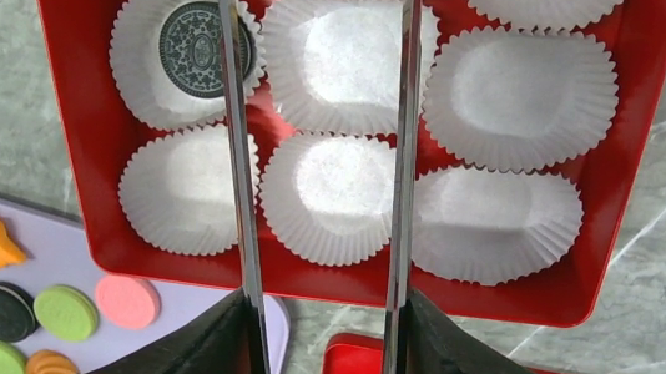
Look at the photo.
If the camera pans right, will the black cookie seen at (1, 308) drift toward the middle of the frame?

no

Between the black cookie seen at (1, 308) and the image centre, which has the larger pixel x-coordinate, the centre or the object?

the centre

